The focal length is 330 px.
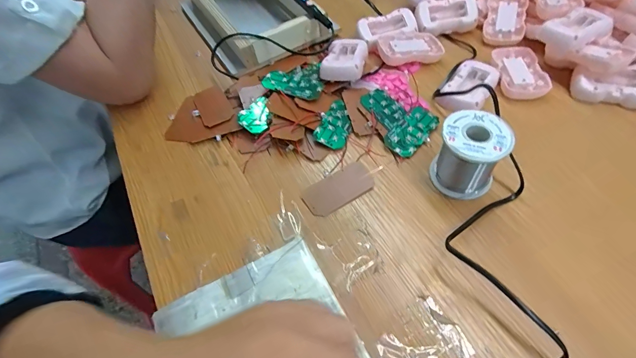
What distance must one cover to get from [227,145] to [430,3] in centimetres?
36.1

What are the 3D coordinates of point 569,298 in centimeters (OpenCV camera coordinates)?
(22.1, 10.5, 27.4)

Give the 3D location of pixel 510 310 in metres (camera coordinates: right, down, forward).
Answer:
(0.158, 0.108, 0.258)

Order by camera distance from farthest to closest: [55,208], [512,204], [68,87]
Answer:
[55,208], [68,87], [512,204]

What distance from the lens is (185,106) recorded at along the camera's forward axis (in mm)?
441

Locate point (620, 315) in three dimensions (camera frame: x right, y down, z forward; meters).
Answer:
(0.254, 0.114, 0.259)

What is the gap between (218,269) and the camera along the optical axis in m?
0.302

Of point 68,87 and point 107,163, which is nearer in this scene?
point 68,87

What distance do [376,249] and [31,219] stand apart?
54.7 centimetres

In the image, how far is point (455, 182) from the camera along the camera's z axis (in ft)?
1.075

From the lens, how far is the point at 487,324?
25.5cm

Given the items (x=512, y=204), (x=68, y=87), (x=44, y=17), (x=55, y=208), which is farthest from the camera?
(x=55, y=208)

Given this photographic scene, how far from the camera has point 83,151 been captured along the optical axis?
541mm

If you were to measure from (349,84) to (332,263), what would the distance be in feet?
0.782

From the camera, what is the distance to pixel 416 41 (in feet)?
1.534

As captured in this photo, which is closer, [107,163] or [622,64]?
[622,64]

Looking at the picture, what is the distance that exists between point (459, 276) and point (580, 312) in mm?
106

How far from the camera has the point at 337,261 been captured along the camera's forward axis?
299 mm

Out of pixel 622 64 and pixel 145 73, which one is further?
pixel 145 73

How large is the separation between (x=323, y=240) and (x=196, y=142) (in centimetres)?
20.6

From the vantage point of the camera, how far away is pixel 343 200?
0.337 metres

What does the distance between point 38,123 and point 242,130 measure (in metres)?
0.321

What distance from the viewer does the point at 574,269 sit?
0.286m
